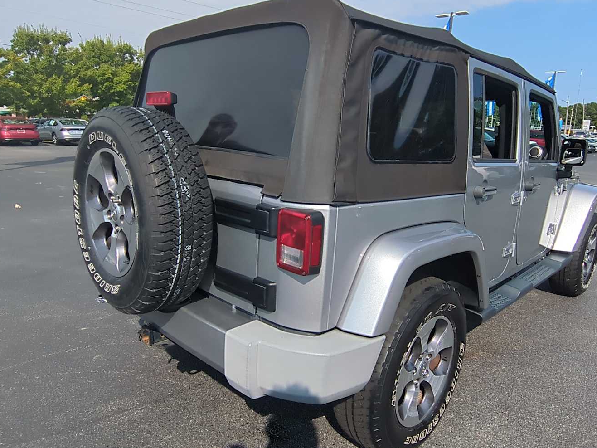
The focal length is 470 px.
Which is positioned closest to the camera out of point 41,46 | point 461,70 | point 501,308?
point 461,70

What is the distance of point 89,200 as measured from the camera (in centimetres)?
256

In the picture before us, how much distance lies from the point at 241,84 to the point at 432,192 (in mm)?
1128

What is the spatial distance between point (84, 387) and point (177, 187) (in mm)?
1660

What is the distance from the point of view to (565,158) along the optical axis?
4269mm

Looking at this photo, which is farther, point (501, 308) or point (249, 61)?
point (501, 308)

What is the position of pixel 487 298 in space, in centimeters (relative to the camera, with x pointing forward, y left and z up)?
(277, -111, -44)

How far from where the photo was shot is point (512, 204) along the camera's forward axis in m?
3.30

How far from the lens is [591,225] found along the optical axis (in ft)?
14.9

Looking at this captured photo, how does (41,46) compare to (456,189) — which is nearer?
(456,189)

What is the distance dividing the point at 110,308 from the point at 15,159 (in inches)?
600

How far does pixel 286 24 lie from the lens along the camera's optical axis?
217 centimetres

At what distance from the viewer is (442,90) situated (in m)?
2.51

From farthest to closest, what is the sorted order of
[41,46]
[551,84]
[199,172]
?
1. [41,46]
2. [551,84]
3. [199,172]

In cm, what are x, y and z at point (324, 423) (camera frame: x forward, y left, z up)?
(268, -15, -112)

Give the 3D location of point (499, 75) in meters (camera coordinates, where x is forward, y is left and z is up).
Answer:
(3.04, -1.30, 0.96)

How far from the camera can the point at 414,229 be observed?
2.34 m

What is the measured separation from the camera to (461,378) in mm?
3152

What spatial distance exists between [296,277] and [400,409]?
0.94m

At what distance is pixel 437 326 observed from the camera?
8.26 ft

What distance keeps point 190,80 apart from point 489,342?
2917 millimetres

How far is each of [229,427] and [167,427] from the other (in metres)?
0.33

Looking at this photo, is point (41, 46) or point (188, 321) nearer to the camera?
point (188, 321)
